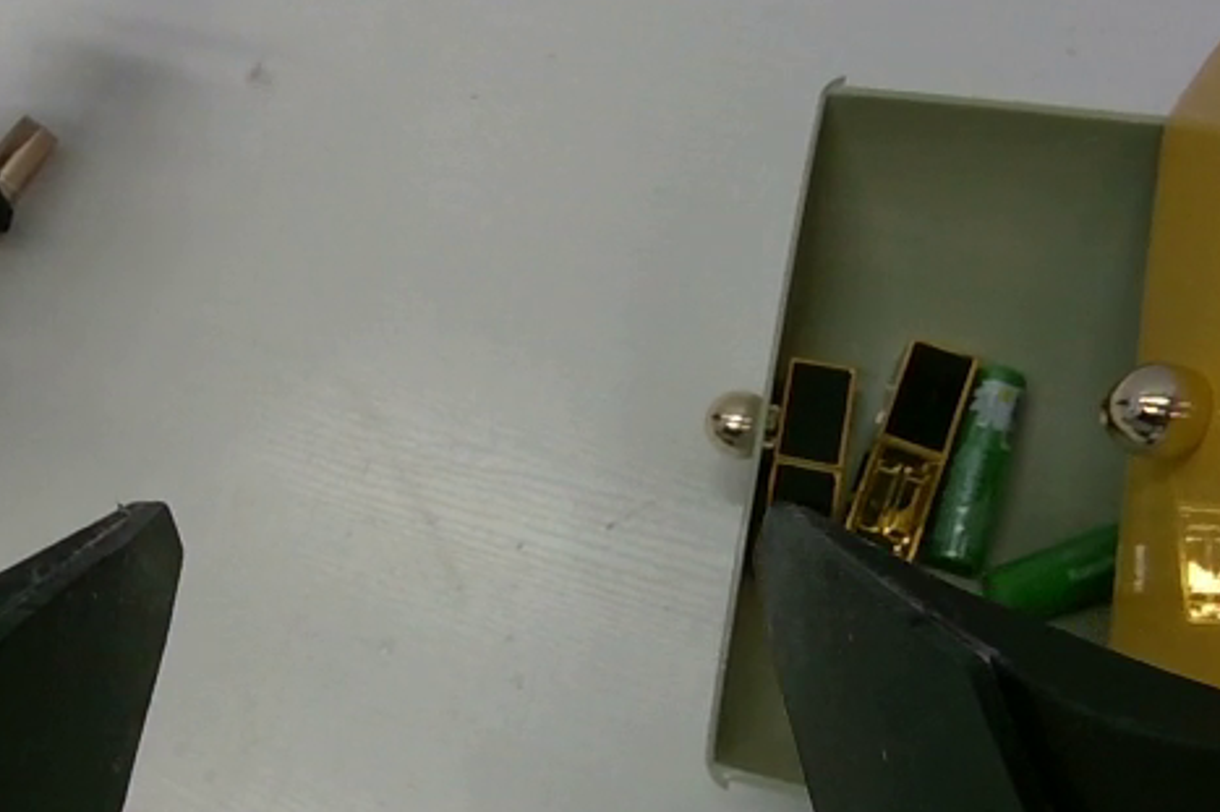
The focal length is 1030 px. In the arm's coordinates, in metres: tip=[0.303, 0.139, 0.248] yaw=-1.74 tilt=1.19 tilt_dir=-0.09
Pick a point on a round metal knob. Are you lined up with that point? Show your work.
Round metal knob: at (735, 421)
Where the gripper would land, going straight down: (607, 644)
Offset right in the image ≈ 0.049 m
Offset up in the image ≈ 0.065 m
Image right, in the arm's axes = (cos(yaw), sin(yaw)) = (cos(-1.74), sin(-1.74)) = (-0.168, -0.986)
Image up, in the arm's axes = (-sin(yaw), cos(yaw)) = (0.986, -0.168)
Move = offset right × image right + offset up × image up = 0.049 × (-0.168, -0.986) + 0.065 × (0.986, -0.168) = (0.056, -0.059) m
New position = tip + move = (0.303, 0.139) + (0.056, -0.059) = (0.359, 0.080) m
Length of the move = √(0.056² + (-0.059)²) = 0.081 m
Lined up (within 0.02 m)? 0.081 ≥ 0.02, so no
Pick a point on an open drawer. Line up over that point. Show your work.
Open drawer: at (941, 199)
Where the gripper would land, going straight down: (607, 644)
Offset right in the image ≈ 0.122 m
Offset up in the image ≈ 0.137 m
Image right, in the arm's axes = (cos(yaw), sin(yaw)) = (cos(-1.74), sin(-1.74)) = (-0.168, -0.986)
Image up, in the arm's axes = (-sin(yaw), cos(yaw)) = (0.986, -0.168)
Move = offset right × image right + offset up × image up = 0.122 × (-0.168, -0.986) + 0.137 × (0.986, -0.168) = (0.115, -0.143) m
New position = tip + move = (0.303, 0.139) + (0.115, -0.143) = (0.418, -0.004) m
Length of the move = √(0.115² + (-0.143)²) = 0.184 m
Lined up to begin with (within 0.02 m)? 0.184 ≥ 0.02, so no
